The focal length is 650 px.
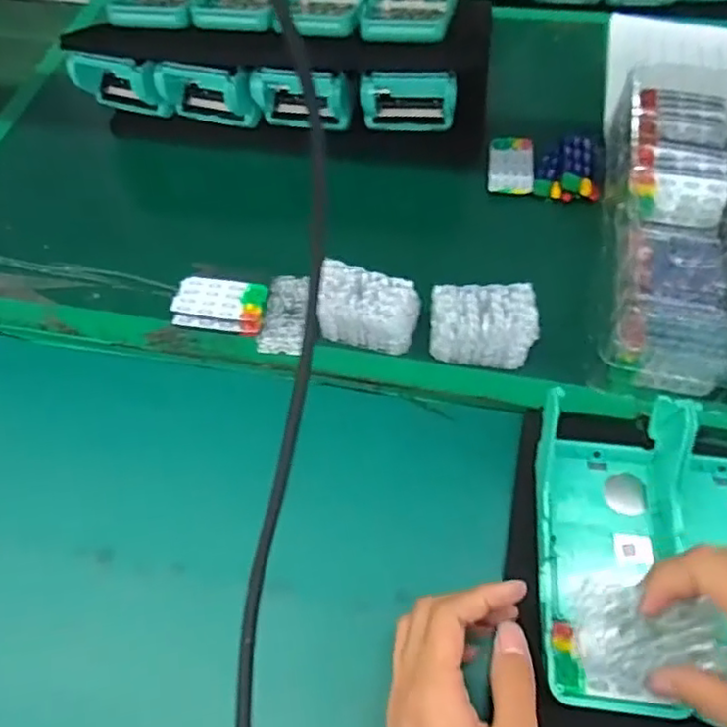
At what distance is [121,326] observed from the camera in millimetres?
485

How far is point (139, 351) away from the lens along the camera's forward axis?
475 millimetres

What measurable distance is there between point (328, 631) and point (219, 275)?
279mm

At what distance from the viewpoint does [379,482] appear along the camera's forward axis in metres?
0.466

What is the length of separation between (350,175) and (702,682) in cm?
49.3

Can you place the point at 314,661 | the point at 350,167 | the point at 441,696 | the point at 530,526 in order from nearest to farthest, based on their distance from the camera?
the point at 441,696 < the point at 530,526 < the point at 314,661 < the point at 350,167

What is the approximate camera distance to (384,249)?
2.146ft

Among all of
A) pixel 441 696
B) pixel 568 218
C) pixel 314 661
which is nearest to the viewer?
pixel 441 696

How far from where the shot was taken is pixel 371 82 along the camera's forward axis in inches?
21.01

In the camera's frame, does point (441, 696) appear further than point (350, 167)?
No

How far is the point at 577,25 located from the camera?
0.678 m

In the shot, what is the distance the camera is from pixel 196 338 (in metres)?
0.477

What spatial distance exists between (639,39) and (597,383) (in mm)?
442

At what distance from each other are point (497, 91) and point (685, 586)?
1.919ft

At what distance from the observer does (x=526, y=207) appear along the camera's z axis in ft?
1.865

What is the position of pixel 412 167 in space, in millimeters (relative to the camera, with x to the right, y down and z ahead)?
(47, -187, 614)

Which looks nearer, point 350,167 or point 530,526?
point 530,526

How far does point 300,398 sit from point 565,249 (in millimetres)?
376

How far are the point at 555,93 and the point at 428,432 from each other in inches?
17.64

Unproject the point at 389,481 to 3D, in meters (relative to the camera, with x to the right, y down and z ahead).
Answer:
(0.019, 0.085, 0.466)

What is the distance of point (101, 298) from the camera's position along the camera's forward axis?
50.2 cm

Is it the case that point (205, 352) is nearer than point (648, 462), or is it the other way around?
point (648, 462)

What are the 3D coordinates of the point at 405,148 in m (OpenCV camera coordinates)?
(0.039, -0.202, 0.606)
